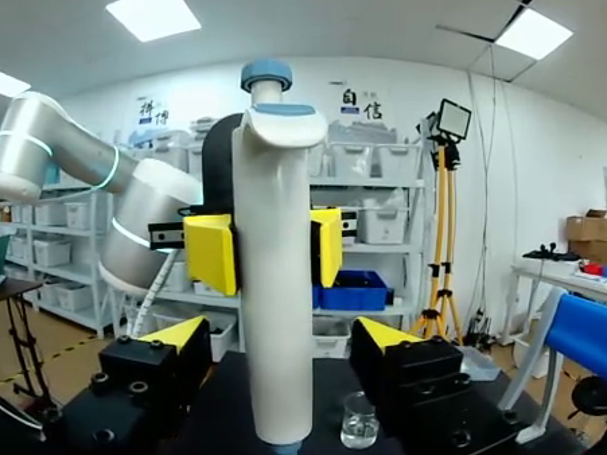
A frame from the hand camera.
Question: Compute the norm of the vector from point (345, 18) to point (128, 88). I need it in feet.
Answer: 7.7 feet.

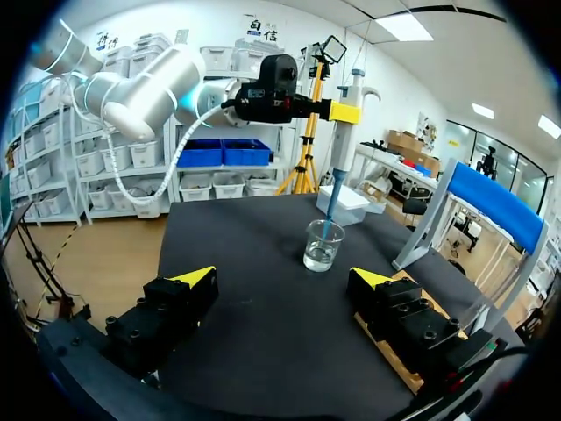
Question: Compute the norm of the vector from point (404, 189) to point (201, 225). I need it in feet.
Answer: 11.0 feet.

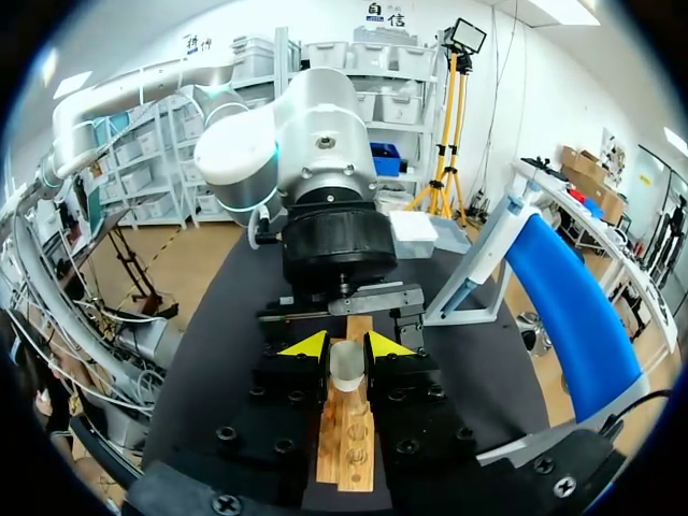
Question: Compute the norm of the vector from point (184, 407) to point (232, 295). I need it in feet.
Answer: 0.9 feet.

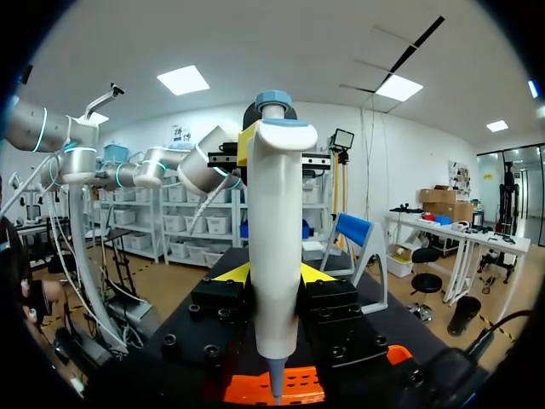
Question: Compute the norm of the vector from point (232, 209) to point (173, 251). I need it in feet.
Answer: 4.1 feet.

